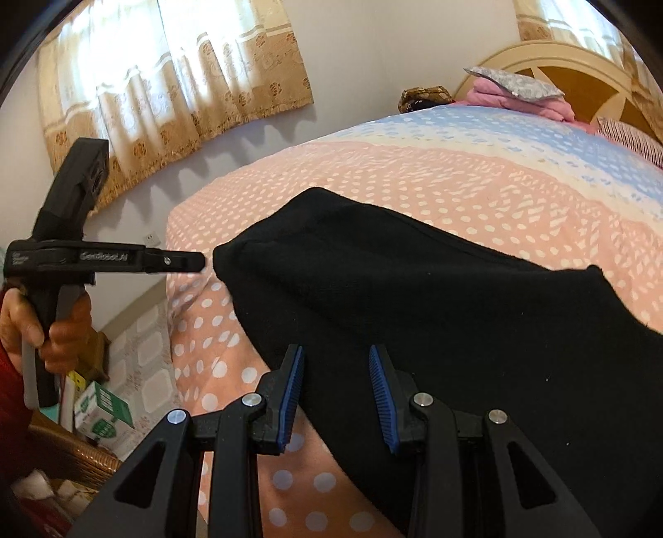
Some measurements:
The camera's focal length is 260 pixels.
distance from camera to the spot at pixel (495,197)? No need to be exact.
21 centimetres
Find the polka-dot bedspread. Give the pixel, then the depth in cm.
(435,182), 26 centimetres
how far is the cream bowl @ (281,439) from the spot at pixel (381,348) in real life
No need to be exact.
No cream bowl visible
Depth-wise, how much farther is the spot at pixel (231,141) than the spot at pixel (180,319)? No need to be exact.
96 centimetres
